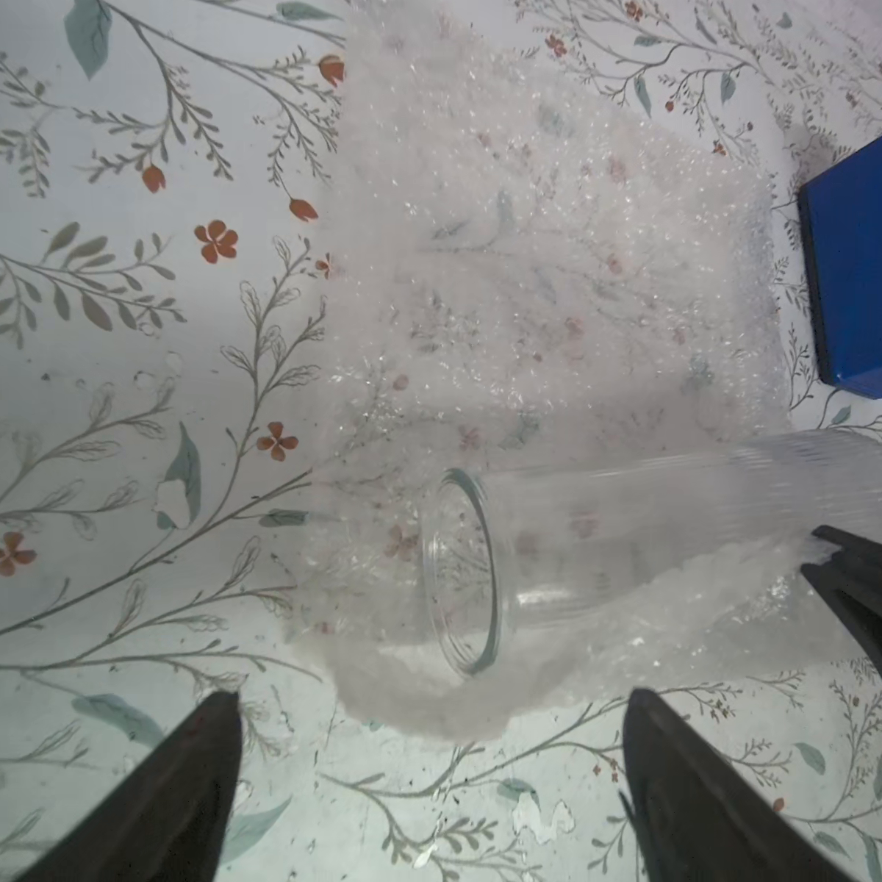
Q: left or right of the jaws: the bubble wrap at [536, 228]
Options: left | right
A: right
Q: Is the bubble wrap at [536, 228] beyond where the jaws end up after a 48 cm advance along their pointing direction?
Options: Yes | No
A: No
